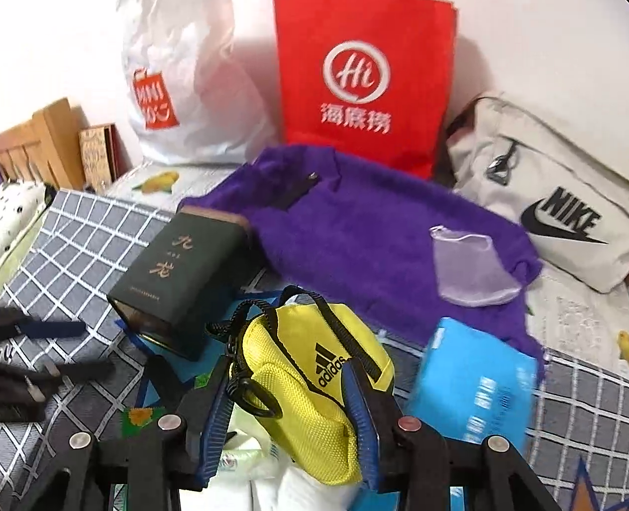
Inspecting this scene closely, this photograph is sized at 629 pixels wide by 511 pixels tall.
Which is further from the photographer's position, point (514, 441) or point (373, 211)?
point (373, 211)

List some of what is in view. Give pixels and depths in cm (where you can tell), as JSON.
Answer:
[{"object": "purple fluffy sweater", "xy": [382, 226], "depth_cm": 35.1}, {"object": "clear pouch", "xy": [467, 271]}, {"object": "blue tissue pack", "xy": [472, 386], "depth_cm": 16.2}, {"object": "dark green box", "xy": [179, 275], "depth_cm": 21.7}, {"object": "white Miniso bag", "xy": [179, 77], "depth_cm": 32.7}, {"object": "Nike bag", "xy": [552, 196]}]

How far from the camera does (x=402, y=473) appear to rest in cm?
5.8

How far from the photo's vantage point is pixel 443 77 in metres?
0.300

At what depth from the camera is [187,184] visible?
16.77 inches

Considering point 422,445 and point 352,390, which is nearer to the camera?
point 422,445

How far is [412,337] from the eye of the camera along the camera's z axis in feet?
0.789

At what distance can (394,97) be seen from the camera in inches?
13.45

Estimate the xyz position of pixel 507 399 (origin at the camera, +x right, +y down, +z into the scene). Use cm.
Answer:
(12.7, 8.8, 15.2)

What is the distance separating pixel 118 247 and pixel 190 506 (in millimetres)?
304

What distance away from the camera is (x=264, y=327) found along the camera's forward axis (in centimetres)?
12.1

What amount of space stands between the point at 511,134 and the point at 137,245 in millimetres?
479

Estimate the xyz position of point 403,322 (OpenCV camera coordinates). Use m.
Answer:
(0.073, 0.053, 0.237)

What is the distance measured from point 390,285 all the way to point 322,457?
211mm

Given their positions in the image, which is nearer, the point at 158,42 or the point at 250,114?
the point at 158,42

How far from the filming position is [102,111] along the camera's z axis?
0.636 metres

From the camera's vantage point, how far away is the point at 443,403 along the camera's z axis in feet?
0.513

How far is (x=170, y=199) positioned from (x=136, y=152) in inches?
18.40
